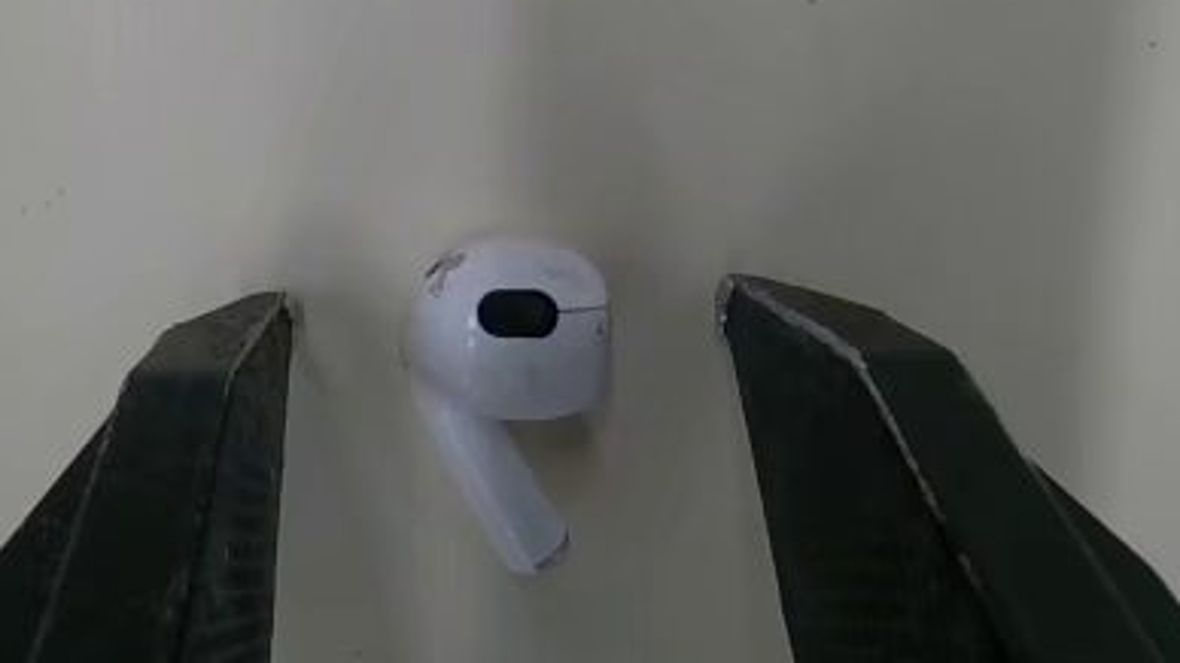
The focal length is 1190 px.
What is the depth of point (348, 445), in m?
0.106
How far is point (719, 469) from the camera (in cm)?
10.4
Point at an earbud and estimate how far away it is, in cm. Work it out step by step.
Pixel: (509, 323)
Opposite edges: (494, 544), (513, 237)
Size in pixels = sqrt((513 - 494)**2 + (544 - 237)**2) = 308 px
True size ~ 2.7 cm
Distance from the camera = focal length * true size / size in pixels = 1190 * 2.7 / 308 = 10.4 cm
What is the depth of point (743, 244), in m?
0.101
